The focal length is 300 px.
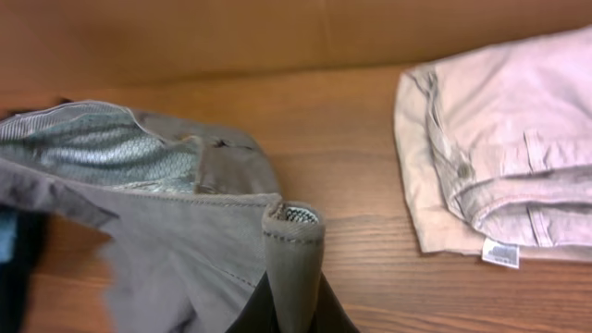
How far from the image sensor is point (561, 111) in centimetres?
35.8

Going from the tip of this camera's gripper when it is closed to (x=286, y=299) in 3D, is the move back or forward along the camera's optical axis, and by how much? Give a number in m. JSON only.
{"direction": "back", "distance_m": 0.028}

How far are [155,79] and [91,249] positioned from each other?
1.095 ft

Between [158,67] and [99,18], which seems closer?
[99,18]

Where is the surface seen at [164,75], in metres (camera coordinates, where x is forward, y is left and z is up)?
(0.579, 0.250, 0.174)

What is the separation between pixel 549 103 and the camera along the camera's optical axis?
0.363 meters

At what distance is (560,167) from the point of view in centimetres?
33.6

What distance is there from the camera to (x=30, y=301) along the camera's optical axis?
19.36 inches

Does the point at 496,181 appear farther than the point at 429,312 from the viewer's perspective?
No

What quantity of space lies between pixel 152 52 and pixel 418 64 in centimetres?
45.7

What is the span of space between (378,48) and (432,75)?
0.342 ft

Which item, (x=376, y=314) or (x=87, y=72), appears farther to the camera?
(x=87, y=72)

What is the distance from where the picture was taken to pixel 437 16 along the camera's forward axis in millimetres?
419

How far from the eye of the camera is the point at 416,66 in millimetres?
500

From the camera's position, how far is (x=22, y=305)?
48.3cm

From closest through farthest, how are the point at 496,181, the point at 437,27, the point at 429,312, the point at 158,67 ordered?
the point at 496,181 → the point at 429,312 → the point at 437,27 → the point at 158,67

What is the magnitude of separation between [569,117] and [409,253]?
25.1 cm

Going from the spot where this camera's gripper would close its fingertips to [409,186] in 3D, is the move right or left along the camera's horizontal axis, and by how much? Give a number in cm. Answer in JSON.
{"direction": "right", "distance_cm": 15.6}

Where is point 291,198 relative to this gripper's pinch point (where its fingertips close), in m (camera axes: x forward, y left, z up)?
(0.367, 0.002, -0.016)

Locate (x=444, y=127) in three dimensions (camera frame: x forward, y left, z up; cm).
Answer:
(38.6, -19.5, 4.9)

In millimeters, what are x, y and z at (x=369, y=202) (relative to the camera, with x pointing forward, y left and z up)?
(435, -110, -53)

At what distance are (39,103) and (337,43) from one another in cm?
67.1

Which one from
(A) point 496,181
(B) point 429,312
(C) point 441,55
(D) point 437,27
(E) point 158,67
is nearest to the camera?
(A) point 496,181

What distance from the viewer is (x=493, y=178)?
34.6 centimetres

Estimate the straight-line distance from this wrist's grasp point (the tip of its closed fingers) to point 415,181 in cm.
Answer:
34.7

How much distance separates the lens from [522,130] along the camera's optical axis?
14.48 inches

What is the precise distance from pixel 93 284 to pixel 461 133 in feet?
1.936
